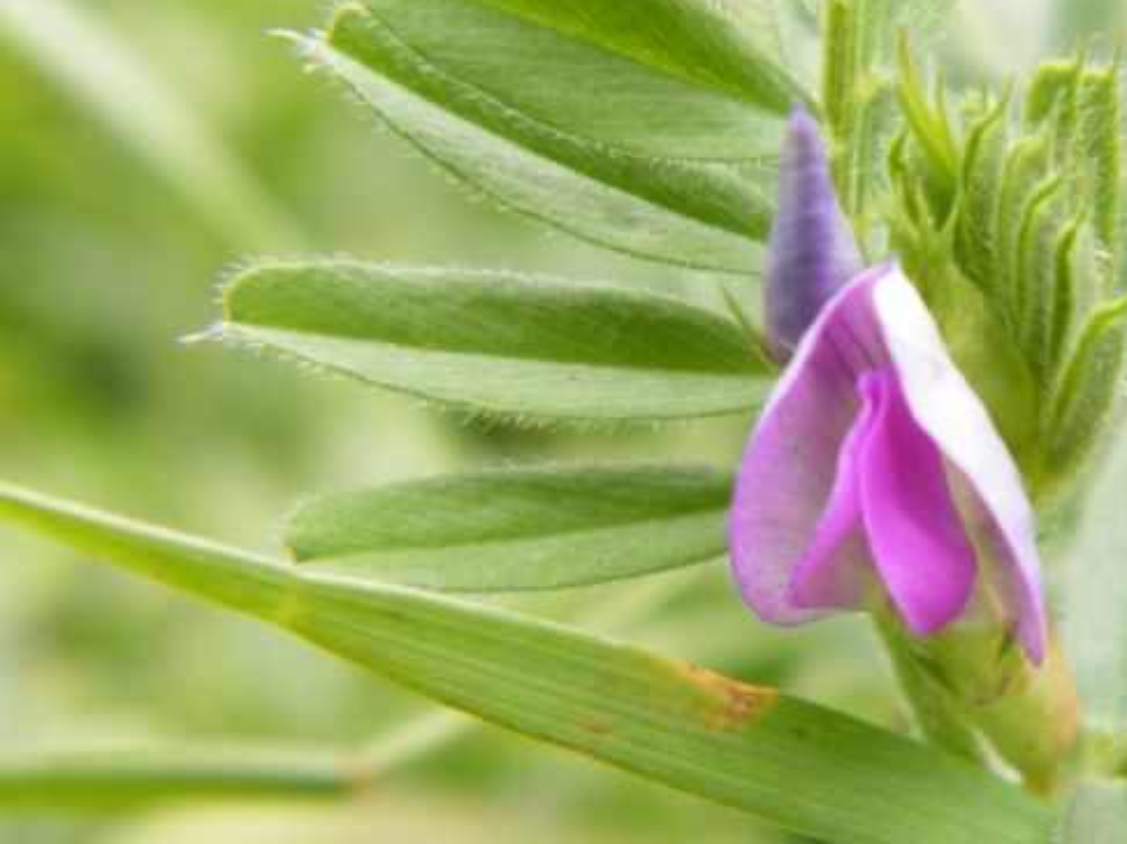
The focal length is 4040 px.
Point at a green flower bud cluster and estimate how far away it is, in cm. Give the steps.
Location: (1021, 249)
Edges: (998, 100), (1063, 476)
Apparent size = sqrt((1063 - 998)**2 + (476 - 100)**2) = 382 px
Physical size ~ 1.3 cm
Distance = focal length * physical size / apparent size = 4040 * 1.3 / 382 = 13.7 cm
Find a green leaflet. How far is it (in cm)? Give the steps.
Location: (502, 342)
Edges: (223, 304), (766, 374)
Apparent size = sqrt((766 - 223)**2 + (374 - 304)**2) = 547 px
Physical size ~ 1.9 cm
Distance = focal length * physical size / apparent size = 4040 * 1.9 / 547 = 14.0 cm
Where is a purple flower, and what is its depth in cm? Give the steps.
Location: (870, 448)
Edges: (796, 114), (931, 629)
Apparent size = sqrt((931 - 796)**2 + (629 - 114)**2) = 532 px
Physical size ~ 1.7 cm
Distance = focal length * physical size / apparent size = 4040 * 1.7 / 532 = 12.9 cm
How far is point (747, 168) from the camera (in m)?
0.145
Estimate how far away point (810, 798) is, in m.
0.138
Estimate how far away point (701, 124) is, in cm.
14.1
